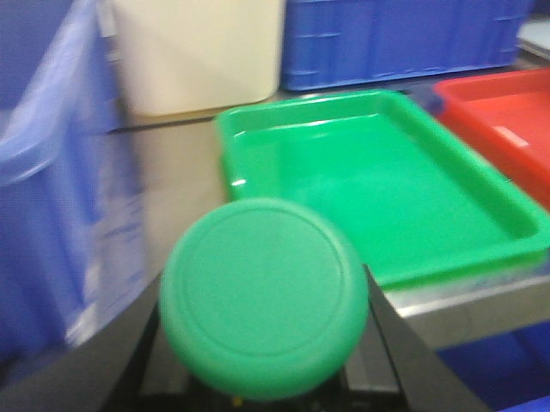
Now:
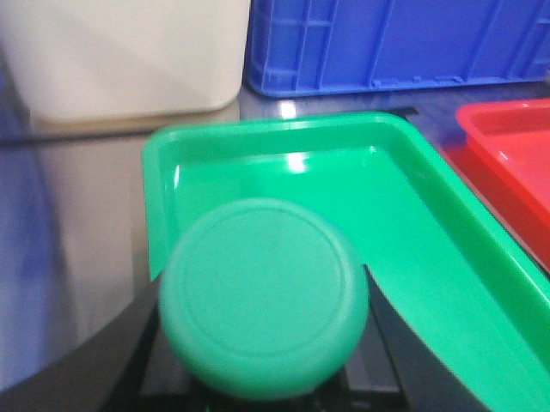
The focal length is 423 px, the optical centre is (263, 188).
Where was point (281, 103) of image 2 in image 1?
[307, 94]
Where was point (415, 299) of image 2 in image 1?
[406, 188]
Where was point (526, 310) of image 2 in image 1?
[479, 184]
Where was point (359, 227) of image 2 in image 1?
[367, 157]
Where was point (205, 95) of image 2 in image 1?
[253, 91]
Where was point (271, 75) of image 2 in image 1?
[298, 76]
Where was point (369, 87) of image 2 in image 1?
[372, 79]
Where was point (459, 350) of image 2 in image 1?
[434, 210]
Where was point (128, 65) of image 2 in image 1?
[202, 71]
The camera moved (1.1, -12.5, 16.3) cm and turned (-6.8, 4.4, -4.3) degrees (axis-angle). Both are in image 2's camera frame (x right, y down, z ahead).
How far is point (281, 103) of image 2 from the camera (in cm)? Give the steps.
In image 1: (307, 94)
Lens distortion: small
With the camera's turn undone = (307, 94) rotated by (6.8, -4.4, 4.3) degrees = (284, 43)
Parallax in y = 43 − 103 = -60 px
Pixels from centre = 43 − 188 = -145 px
Depth = (focal length × move down − pixels from centre × move ahead) / parallax = (423 × (-12.5) − (-145) × 16.3) / (-60) = (-5287.5 − (-2363.5)) / (-60) = -2924 / (-60) = 48.7 cm
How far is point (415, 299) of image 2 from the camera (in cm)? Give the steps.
In image 1: (406, 188)
Lens distortion: small
With the camera's turn undone = (406, 188) rotated by (6.8, -4.4, 4.3) degrees = (373, 148)
Parallax in y = 148 − 299 = -151 px
Pixels from centre = 148 − 188 = -40 px
Depth = (focal length × move down − pixels from centre × move ahead) / parallax = (423 × (-12.5) − (-40) × 16.3) / (-151) = (-5287.5 − (-652)) / (-151) = -4635.5 / (-151) = 30.7 cm
